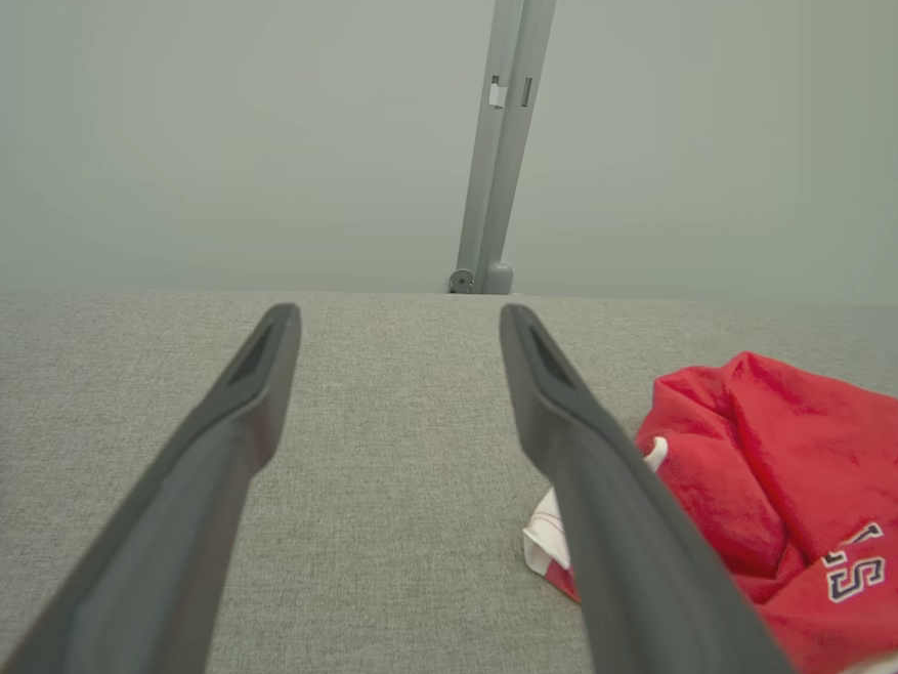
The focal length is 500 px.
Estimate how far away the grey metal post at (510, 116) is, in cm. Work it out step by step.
Actual size ~ 7.1 cm
Opposite edges: (478, 111), (531, 120)
Size in pixels = sqrt((531 - 478)**2 + (120 - 111)**2) = 54 px
Distance from the camera = focal length * actual size / size in pixels = 500 * 7.1 / 54 = 65.7 cm
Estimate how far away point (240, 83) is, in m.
0.582
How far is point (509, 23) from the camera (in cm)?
57.3
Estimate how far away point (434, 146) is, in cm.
63.7
